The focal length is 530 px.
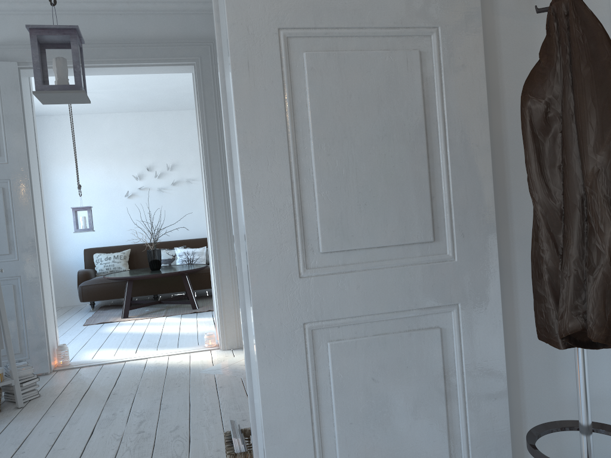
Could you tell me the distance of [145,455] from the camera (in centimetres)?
242

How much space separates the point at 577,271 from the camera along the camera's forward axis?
3.47 feet

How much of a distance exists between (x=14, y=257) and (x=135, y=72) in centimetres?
172

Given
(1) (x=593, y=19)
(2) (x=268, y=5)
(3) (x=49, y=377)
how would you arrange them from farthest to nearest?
(3) (x=49, y=377) > (2) (x=268, y=5) > (1) (x=593, y=19)

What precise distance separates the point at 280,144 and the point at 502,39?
73 centimetres

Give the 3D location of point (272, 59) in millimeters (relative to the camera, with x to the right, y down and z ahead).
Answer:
(-78, -430, 1271)

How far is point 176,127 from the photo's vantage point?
26.5 ft

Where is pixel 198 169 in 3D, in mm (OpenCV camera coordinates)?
(-1647, -1078, 8181)

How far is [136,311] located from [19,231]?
2971mm

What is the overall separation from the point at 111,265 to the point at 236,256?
6369 millimetres

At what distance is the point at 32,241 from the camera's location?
3.95 m

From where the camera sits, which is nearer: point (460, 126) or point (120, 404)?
point (460, 126)

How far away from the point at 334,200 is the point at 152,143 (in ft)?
23.8

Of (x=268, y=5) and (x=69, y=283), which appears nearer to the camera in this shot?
(x=268, y=5)

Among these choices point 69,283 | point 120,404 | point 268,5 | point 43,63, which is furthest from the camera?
point 69,283

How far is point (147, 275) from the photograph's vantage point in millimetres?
6183

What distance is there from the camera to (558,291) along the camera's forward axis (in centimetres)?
112

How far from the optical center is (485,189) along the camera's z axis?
1397 millimetres

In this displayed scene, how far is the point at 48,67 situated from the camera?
2493mm

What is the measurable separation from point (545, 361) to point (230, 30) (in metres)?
1.26

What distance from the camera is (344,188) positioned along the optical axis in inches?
51.8

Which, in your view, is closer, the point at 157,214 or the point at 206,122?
the point at 206,122

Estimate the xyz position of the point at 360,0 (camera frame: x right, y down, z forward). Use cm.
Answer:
(14, -59, 131)
